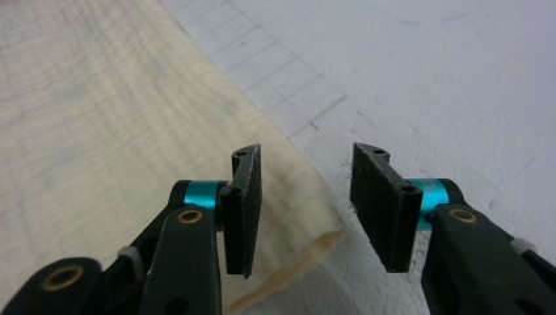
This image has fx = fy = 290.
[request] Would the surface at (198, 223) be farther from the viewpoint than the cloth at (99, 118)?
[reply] no
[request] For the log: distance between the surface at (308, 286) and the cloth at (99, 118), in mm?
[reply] 141 mm
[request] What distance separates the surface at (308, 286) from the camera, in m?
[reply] 0.103 m
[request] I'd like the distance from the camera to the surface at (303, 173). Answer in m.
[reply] 0.114 m
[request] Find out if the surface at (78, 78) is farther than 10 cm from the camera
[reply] yes
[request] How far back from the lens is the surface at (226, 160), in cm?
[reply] 13.3 cm
